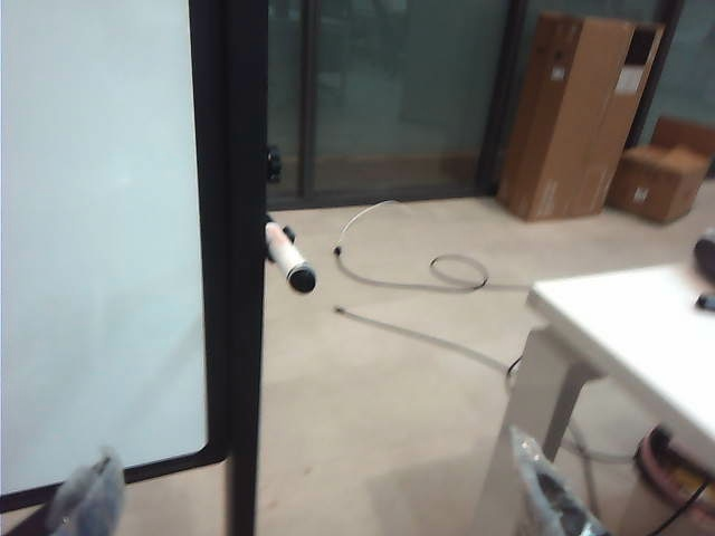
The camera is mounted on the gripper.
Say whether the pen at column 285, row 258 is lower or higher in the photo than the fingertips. Higher
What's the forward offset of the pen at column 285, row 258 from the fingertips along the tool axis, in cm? 19cm
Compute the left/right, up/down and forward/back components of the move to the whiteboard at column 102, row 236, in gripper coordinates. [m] 0.14m left, then 0.05m down, then 0.19m forward
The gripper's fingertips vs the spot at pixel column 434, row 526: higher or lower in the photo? Higher
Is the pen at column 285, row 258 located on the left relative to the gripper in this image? Yes
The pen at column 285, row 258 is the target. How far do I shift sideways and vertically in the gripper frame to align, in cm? 4cm left, then 7cm down
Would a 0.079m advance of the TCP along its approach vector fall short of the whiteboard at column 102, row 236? Yes
